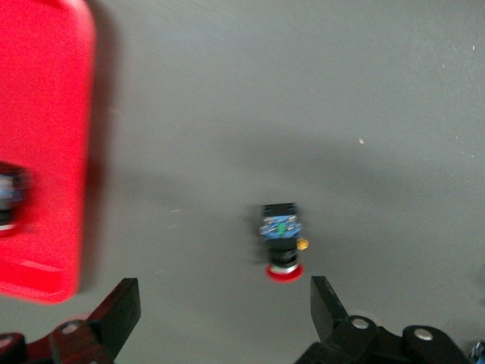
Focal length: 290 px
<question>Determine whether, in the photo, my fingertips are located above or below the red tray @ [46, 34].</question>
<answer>The fingertips appear below the red tray @ [46, 34] in the photo.</answer>
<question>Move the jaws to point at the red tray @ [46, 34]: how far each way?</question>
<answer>I'd say 0.166 m left and 0.187 m up.</answer>
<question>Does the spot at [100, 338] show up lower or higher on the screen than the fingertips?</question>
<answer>In the image, the spot at [100, 338] appears lower than the fingertips.</answer>
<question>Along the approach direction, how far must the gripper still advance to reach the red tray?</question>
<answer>Looks like 0.111 m.</answer>
